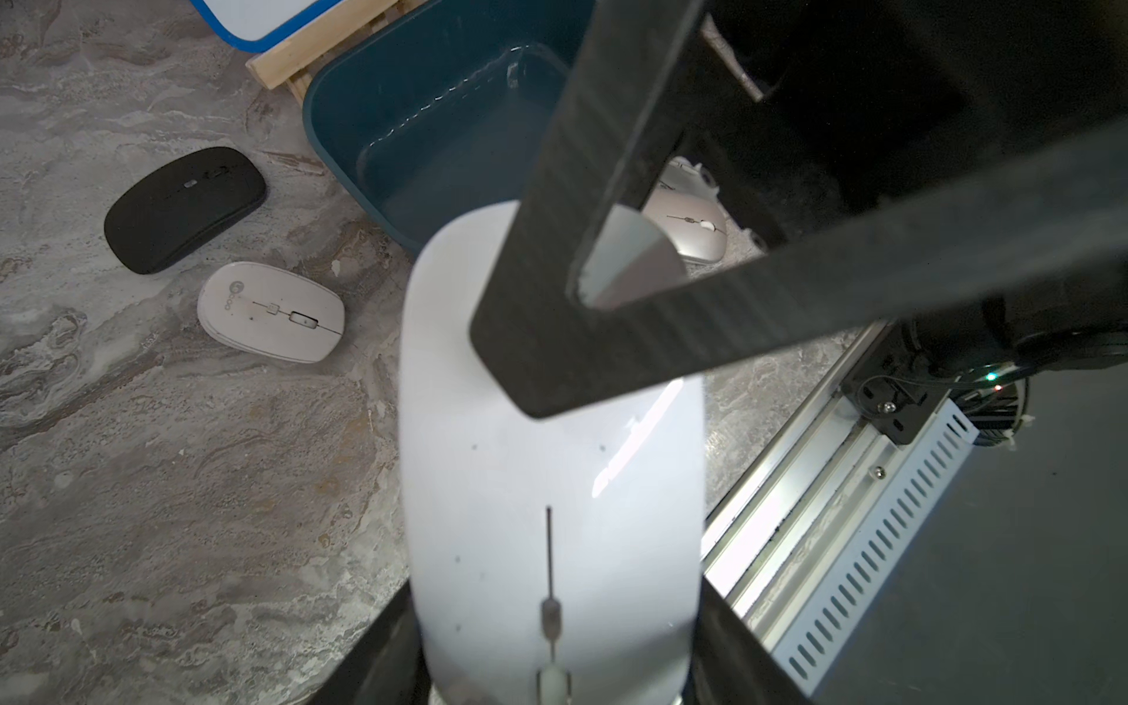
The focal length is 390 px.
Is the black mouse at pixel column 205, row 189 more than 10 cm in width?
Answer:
no
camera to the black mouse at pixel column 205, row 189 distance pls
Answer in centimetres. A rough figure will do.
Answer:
~29 cm
